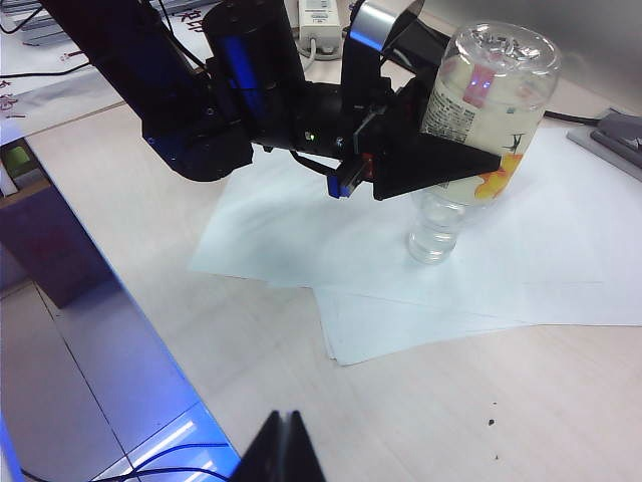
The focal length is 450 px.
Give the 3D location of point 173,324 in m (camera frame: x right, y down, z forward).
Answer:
(-0.127, 0.071, 0.379)

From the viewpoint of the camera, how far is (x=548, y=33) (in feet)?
2.006

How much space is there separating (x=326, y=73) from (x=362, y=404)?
0.451 meters

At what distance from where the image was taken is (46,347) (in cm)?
119.2

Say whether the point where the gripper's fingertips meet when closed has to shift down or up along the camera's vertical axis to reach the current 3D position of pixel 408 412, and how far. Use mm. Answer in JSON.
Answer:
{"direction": "down", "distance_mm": 88}

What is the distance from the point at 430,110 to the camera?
293mm

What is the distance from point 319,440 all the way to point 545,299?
0.224m

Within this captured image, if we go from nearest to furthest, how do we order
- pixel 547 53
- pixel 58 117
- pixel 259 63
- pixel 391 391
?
pixel 547 53
pixel 259 63
pixel 391 391
pixel 58 117

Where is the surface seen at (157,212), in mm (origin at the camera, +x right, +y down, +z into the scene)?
(-170, -27, 460)

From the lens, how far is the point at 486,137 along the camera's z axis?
0.280 m

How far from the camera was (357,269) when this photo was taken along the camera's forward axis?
16.30 inches

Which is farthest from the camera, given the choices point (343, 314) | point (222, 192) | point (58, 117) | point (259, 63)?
point (58, 117)

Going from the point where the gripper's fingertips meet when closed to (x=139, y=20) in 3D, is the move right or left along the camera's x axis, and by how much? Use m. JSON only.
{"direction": "left", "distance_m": 0.105}

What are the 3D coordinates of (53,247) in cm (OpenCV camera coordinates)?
(-66.7, 1.9, 112.1)

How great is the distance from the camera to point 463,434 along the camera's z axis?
0.323 meters

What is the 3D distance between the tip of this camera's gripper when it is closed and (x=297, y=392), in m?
0.259

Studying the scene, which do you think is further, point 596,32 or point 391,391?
point 596,32

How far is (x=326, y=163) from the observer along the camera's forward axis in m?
0.506

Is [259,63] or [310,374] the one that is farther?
[310,374]

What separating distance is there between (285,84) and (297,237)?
0.153 meters

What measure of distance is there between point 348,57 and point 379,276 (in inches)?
7.52

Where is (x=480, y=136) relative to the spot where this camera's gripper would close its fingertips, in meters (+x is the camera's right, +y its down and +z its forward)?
(0.103, -0.101, 0.185)

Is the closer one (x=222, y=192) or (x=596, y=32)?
(x=222, y=192)

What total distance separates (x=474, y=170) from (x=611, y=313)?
0.196 meters

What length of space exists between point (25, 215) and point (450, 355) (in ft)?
3.359

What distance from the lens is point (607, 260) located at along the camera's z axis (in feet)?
1.377

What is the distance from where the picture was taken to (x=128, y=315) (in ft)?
4.084
